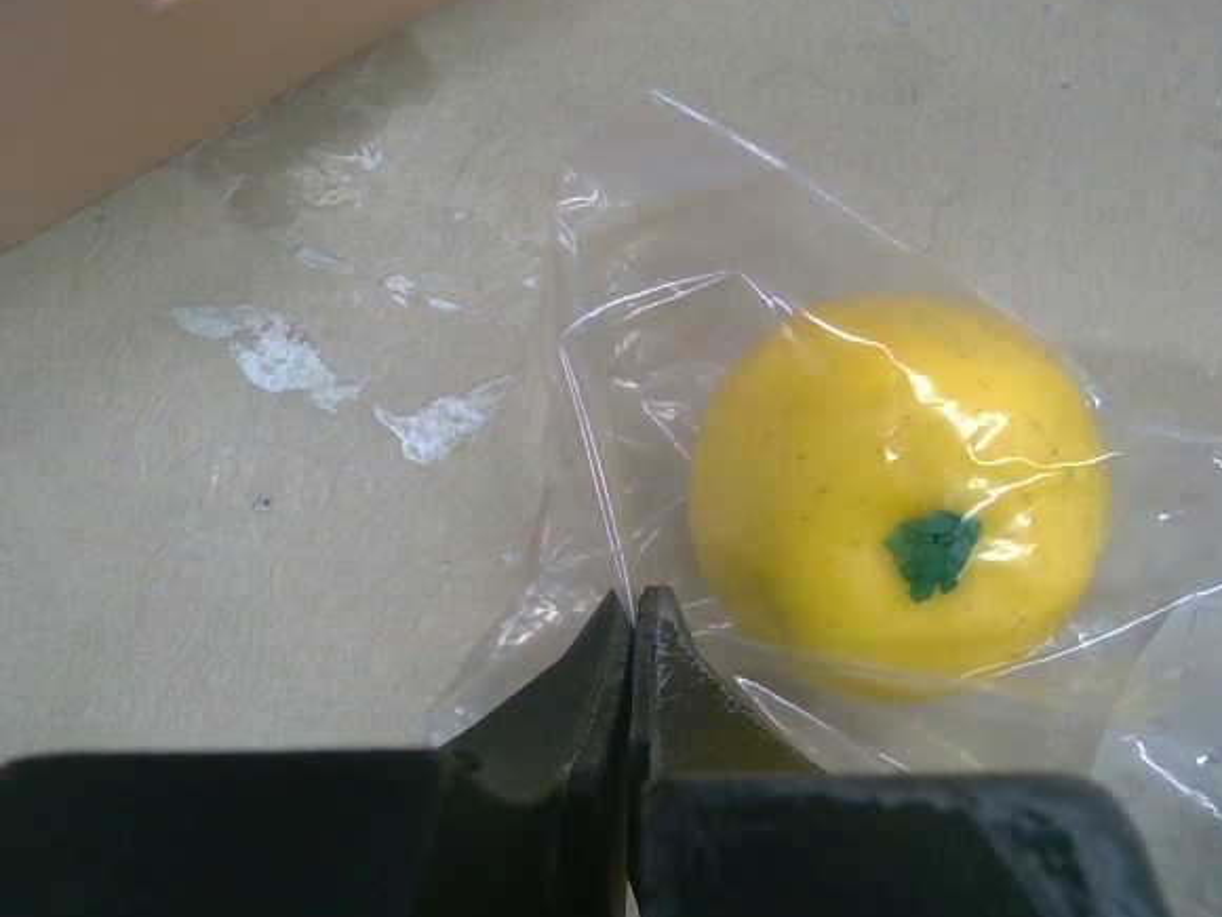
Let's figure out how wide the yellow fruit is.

Approximately 78 mm

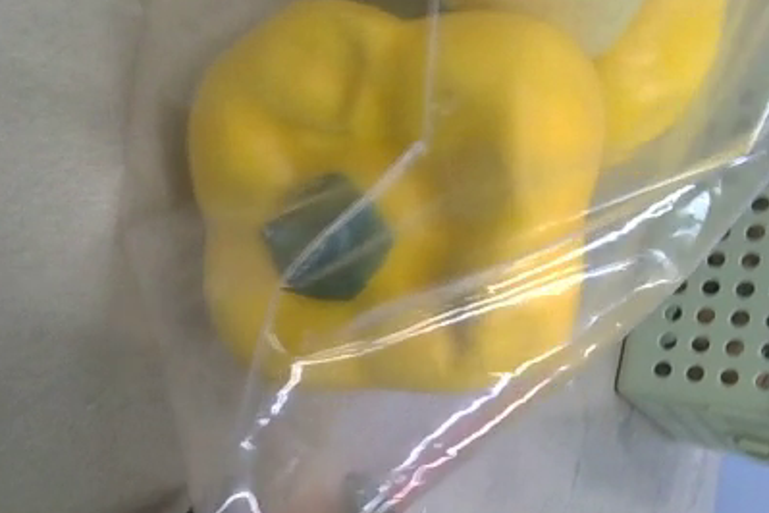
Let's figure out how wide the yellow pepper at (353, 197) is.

Approximately 63 mm

